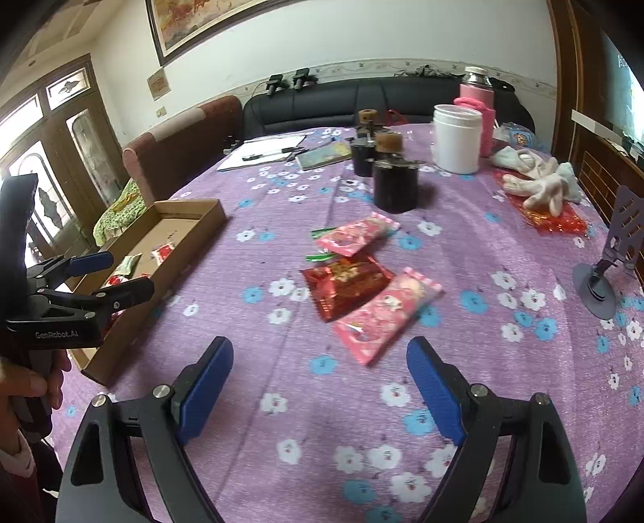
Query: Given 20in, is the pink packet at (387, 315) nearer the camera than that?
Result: yes
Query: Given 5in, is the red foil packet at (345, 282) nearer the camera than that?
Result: no
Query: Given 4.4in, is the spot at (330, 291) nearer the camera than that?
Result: no
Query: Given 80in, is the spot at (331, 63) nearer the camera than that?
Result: yes
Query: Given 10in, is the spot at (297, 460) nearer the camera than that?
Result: yes
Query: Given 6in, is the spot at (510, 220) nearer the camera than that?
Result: no
